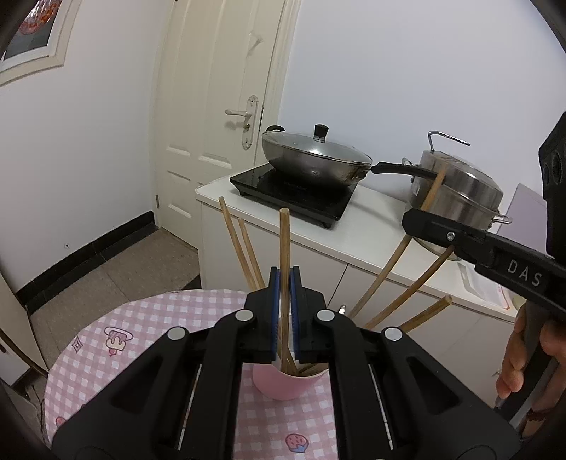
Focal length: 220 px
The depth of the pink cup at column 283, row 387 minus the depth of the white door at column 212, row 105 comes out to -78.9 cm.
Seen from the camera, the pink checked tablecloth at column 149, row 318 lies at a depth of 27.1 cm.
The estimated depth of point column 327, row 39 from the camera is 63.3 cm.
